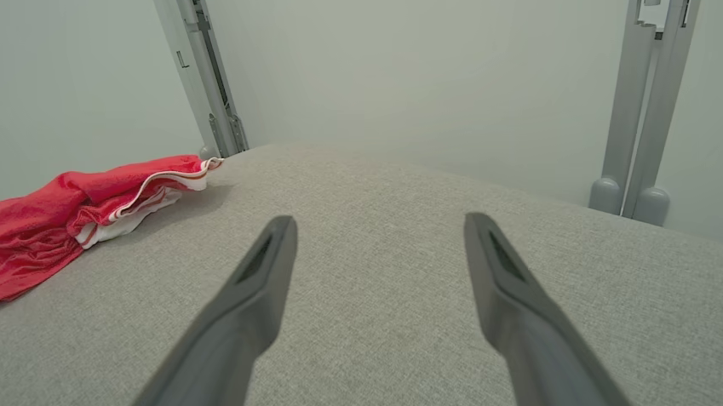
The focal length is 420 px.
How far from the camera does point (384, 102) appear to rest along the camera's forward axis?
87.4 centimetres

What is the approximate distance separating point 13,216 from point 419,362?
0.404 m

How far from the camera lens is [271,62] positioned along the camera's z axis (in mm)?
1059

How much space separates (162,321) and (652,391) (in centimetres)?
31.9

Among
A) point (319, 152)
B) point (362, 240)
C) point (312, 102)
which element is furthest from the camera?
point (312, 102)

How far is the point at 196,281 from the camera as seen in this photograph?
352 mm

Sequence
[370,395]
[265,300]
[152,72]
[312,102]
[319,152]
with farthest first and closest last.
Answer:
[312,102] > [152,72] > [319,152] > [370,395] > [265,300]

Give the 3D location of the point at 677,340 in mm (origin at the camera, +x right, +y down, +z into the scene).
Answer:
(183, 80, 239)

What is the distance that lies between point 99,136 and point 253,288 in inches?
35.65

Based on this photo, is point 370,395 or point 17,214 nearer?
point 370,395

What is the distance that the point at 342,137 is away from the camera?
1004 mm

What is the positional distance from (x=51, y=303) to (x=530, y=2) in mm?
691

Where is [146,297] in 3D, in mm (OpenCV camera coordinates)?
(-177, 78, 346)

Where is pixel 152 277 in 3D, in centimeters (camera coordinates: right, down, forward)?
(-18.3, 6.6, 36.7)

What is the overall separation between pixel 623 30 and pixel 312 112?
26.98 inches

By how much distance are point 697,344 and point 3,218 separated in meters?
0.561

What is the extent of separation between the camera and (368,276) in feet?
1.058

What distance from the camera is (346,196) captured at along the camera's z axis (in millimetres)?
439

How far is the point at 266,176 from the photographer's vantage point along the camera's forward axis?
1.687ft

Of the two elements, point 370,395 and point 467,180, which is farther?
point 467,180

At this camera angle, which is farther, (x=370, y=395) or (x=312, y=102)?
(x=312, y=102)

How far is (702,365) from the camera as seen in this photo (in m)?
0.223

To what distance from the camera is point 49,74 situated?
744mm
